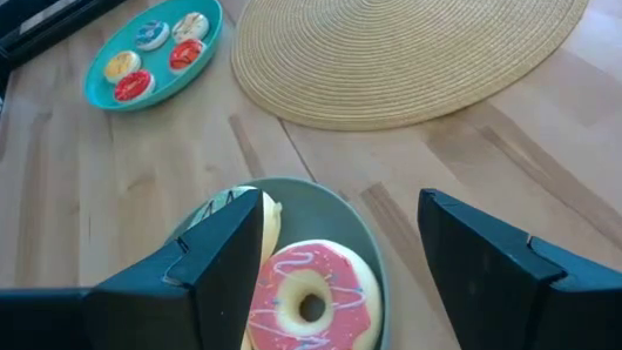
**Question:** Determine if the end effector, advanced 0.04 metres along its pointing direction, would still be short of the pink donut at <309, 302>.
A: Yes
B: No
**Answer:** A: Yes

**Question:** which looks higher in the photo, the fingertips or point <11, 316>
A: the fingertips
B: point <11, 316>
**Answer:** A: the fingertips

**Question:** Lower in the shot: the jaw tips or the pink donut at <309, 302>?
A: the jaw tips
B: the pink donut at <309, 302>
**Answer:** B: the pink donut at <309, 302>

